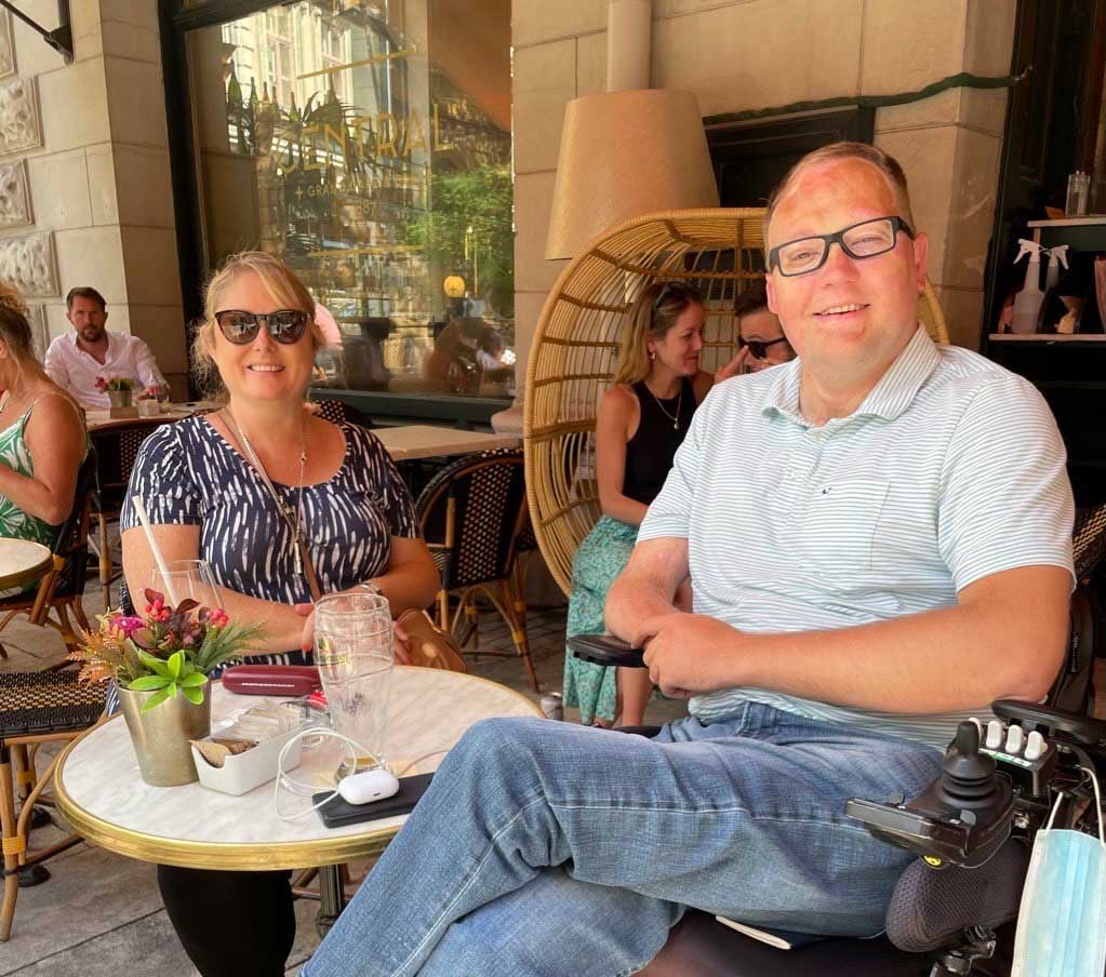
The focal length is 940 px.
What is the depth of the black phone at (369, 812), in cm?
115.6
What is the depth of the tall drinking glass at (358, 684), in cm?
130.0
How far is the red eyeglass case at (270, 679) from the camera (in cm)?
150.4
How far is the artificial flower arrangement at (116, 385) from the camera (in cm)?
504.7
